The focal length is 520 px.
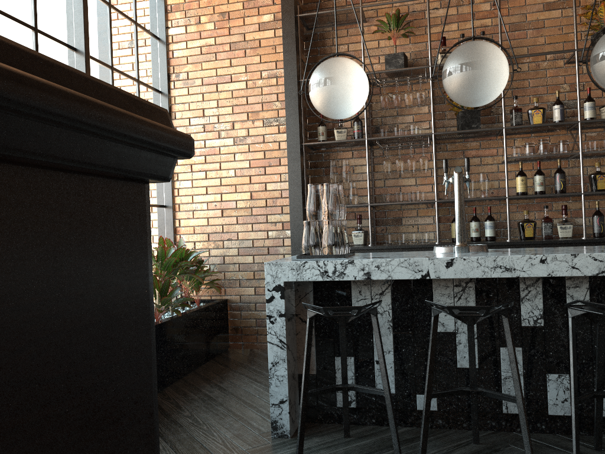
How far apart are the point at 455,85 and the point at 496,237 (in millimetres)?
2315

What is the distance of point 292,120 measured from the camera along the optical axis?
4650 millimetres

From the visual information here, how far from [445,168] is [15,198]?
2858 millimetres

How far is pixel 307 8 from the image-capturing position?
16.5 feet

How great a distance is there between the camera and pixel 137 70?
4.53 metres

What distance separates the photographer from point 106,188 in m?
0.35

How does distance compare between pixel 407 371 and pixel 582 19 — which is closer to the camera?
pixel 407 371

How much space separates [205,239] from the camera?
485cm

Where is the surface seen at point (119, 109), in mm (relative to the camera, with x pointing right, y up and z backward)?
(-113, 73, -324)

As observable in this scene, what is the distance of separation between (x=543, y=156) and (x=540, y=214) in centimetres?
58

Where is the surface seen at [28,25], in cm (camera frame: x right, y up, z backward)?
(-172, 126, -329)

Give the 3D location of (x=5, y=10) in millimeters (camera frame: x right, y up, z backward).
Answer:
(-1770, 1287, -3124)

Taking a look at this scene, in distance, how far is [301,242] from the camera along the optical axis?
182 inches

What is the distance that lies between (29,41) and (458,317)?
3045mm

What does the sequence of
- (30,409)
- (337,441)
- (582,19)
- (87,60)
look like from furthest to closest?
(582,19), (87,60), (337,441), (30,409)

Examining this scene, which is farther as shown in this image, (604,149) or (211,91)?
(211,91)

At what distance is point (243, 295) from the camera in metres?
4.79

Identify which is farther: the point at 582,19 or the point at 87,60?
the point at 582,19

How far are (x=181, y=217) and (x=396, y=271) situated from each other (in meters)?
2.88

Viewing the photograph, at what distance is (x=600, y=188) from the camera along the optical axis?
13.9 ft

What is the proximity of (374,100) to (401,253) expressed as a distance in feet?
7.48

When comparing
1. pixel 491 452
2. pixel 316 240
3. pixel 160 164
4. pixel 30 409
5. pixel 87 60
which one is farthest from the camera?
pixel 87 60

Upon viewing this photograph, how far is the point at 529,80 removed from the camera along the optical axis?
4.60 metres
